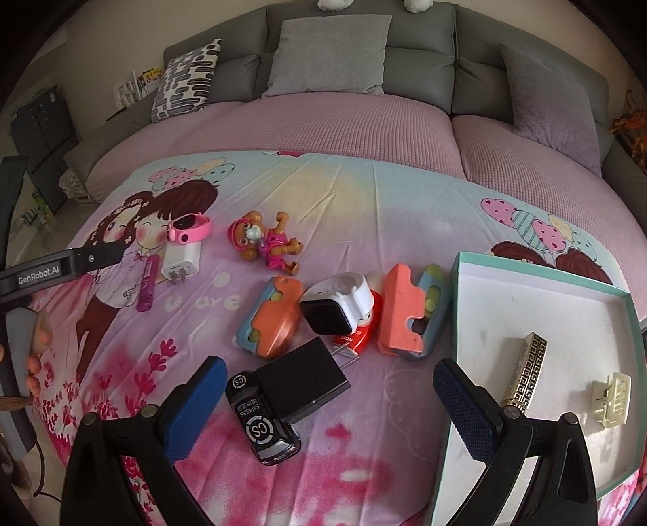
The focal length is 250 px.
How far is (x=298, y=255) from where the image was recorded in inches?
9.45

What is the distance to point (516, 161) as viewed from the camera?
35.5 centimetres

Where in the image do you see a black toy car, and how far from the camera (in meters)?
(260, 421), 0.135 meters

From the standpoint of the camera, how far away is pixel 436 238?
23.9 centimetres

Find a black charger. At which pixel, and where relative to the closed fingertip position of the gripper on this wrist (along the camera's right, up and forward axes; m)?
[303,380], offset (-0.016, -0.023, 0.018)

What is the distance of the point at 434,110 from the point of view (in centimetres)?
57.8

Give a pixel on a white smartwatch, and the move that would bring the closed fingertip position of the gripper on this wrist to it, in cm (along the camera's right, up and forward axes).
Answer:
(335, 300), offset (0.4, 2.7, 2.7)

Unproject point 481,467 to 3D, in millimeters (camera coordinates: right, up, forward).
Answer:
(112, -133, 118)

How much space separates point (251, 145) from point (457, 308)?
47.9 centimetres

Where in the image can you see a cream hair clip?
(612, 398)

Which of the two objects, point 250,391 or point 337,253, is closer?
point 250,391

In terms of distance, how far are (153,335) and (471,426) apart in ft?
0.853

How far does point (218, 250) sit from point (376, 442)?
0.239 meters

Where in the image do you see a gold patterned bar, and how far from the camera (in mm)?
[525,367], 139 mm

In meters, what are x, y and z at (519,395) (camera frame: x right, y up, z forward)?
(0.140, -0.081, 0.129)

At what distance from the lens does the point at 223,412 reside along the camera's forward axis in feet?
0.527

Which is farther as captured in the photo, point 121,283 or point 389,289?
point 121,283

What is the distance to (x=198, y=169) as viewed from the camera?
0.367 meters

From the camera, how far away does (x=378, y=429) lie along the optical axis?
0.490 ft

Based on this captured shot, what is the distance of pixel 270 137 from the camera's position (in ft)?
1.430

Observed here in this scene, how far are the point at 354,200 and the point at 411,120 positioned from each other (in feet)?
1.225

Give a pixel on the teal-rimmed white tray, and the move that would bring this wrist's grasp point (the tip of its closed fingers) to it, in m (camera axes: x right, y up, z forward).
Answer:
[537,272], offset (0.199, 0.050, 0.046)

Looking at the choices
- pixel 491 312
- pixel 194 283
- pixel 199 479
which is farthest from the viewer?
pixel 194 283
